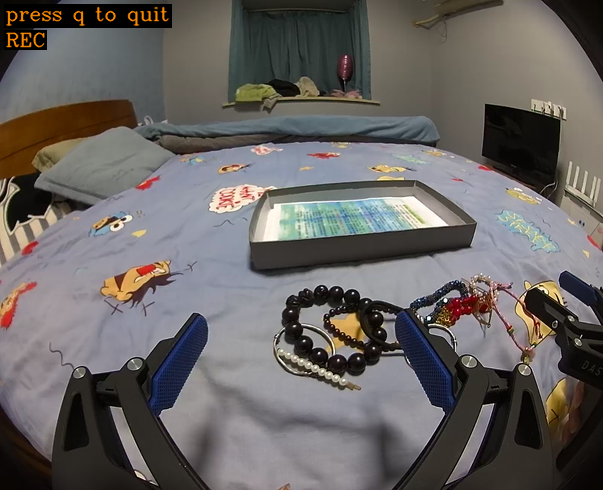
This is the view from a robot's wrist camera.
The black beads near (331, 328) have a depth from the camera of 0.186 m.
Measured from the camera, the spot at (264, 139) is 1.129 m away.
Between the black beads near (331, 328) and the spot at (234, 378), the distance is 0.089 m.
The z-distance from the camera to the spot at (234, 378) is 0.146 m.
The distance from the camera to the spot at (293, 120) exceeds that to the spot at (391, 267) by 0.896 m.
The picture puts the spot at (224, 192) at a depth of 0.497 m.
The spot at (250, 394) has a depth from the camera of 0.138 m.
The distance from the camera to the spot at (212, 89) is 1.821 m.
